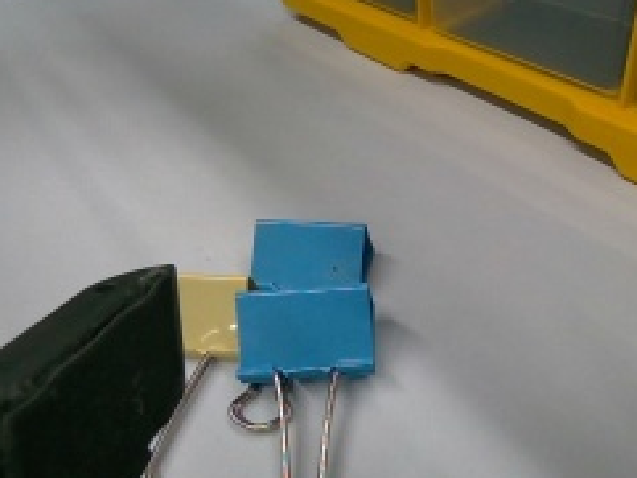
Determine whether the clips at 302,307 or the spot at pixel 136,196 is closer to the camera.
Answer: the clips at 302,307
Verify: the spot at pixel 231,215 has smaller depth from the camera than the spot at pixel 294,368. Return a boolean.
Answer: false
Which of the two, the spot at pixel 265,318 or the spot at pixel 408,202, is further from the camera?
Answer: the spot at pixel 408,202
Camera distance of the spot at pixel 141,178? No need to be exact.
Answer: about 290 millimetres
